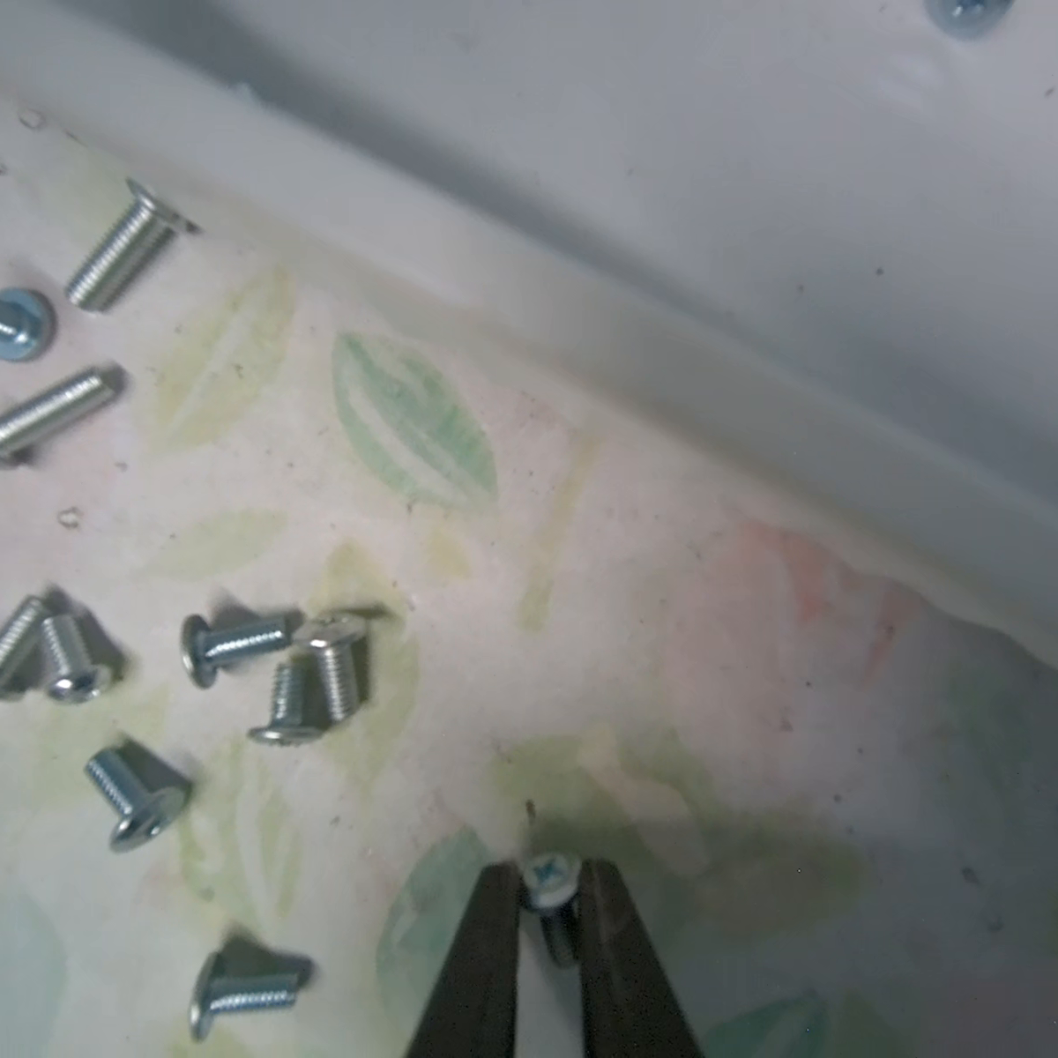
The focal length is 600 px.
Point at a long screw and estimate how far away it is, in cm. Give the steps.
Pixel: (146, 226)
Opposite edges: (78, 307), (157, 199)
Apparent size = sqrt((157 - 78)**2 + (307 - 199)**2) = 134 px
Physical size ~ 2.2 cm
Depth = focal length * physical size / apparent size = 600 * 2.2 / 134 = 9.9 cm
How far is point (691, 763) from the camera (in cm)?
10.4
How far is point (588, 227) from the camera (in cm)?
10.1
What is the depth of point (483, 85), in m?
0.102
